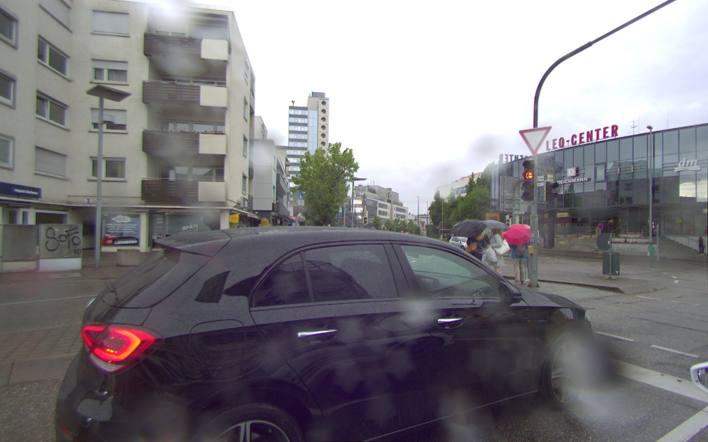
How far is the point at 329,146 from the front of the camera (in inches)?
1271

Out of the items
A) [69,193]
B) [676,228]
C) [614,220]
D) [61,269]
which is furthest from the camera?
[614,220]

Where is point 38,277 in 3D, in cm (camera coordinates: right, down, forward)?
(-1032, 169, 1176)

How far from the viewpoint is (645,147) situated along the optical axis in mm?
36214

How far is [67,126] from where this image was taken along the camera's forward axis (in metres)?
21.0

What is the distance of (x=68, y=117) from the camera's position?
68.8 feet

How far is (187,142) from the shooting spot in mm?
23079

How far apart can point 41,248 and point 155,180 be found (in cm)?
1004

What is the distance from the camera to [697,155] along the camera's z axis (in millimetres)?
33706

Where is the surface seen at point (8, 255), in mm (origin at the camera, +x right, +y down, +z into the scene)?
(-10781, 938, 11252)

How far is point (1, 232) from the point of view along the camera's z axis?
11.1 m

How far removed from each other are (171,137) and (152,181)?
8.98ft

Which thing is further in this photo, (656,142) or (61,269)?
(656,142)

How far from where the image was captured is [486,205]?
221 feet

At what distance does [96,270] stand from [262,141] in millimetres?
21067

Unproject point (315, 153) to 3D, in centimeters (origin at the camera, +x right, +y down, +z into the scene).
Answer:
(-365, -603, 3248)

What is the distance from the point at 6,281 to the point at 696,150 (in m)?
48.1

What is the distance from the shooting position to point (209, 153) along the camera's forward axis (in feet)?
74.4

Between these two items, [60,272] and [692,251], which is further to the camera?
[692,251]

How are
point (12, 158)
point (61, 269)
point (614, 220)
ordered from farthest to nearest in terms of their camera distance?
point (614, 220) > point (12, 158) > point (61, 269)

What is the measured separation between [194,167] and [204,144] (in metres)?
7.31

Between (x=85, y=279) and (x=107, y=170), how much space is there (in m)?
18.5

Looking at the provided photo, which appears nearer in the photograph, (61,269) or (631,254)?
(61,269)
